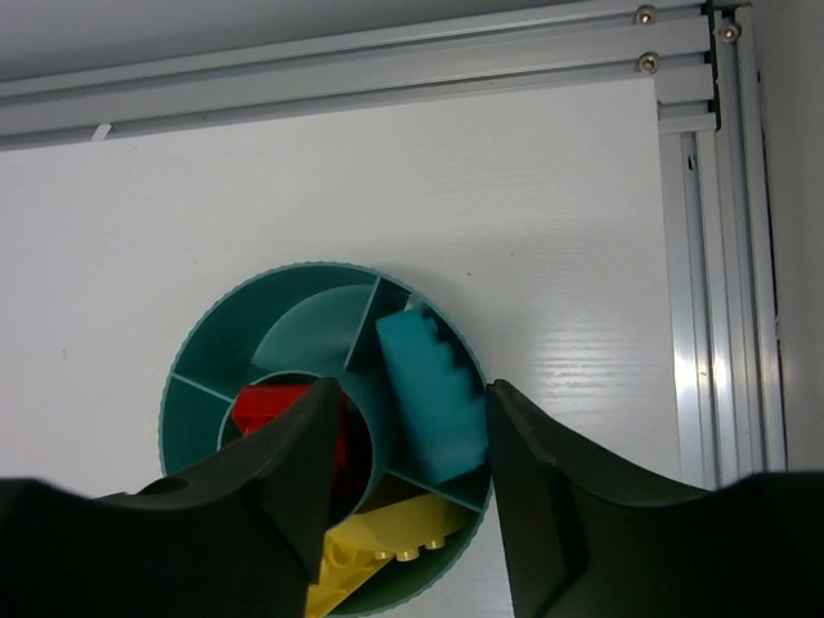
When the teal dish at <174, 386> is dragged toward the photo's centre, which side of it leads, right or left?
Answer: right
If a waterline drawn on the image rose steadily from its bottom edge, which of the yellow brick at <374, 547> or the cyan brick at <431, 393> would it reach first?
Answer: the yellow brick
